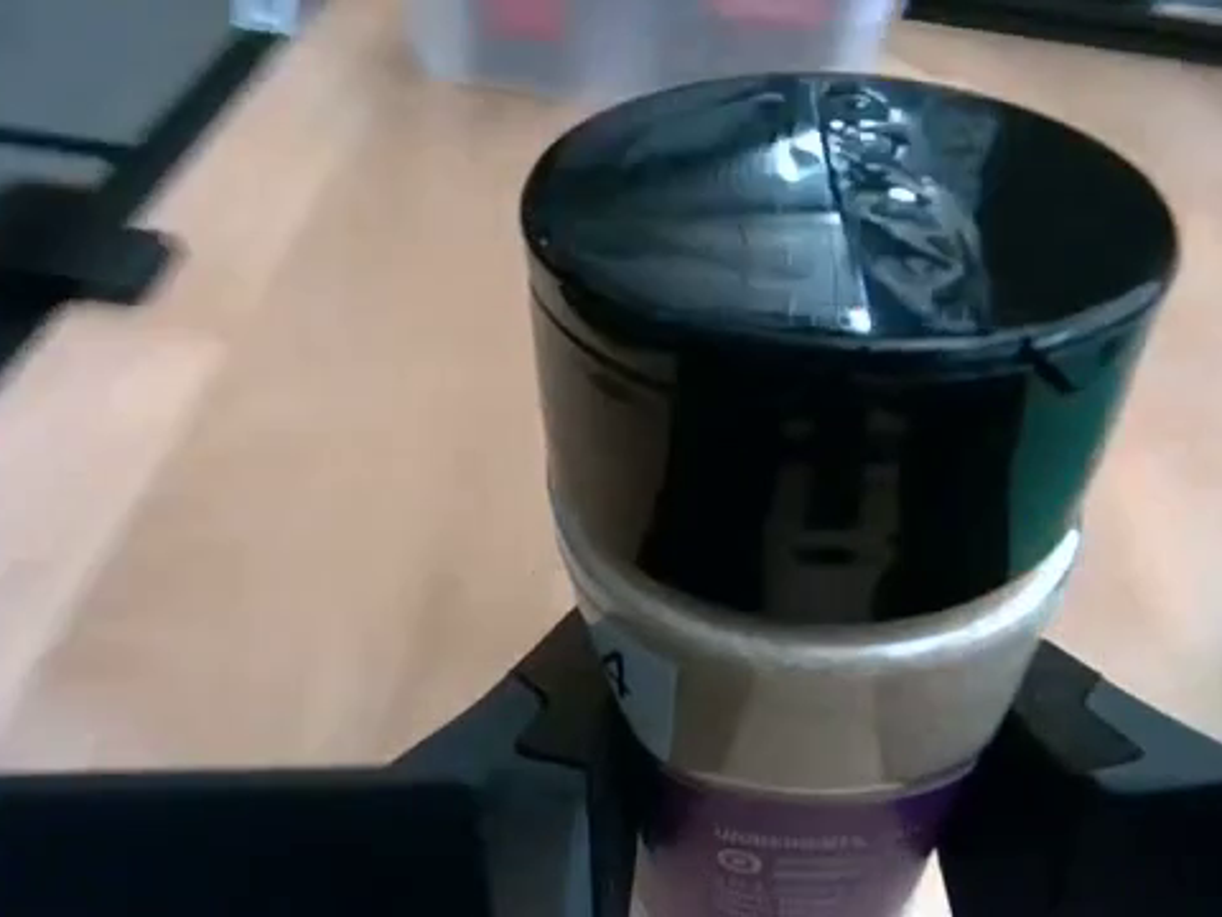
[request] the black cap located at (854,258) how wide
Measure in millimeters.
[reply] Roughly 38 mm
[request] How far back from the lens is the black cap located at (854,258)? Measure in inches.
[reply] Roughly 2.0 in
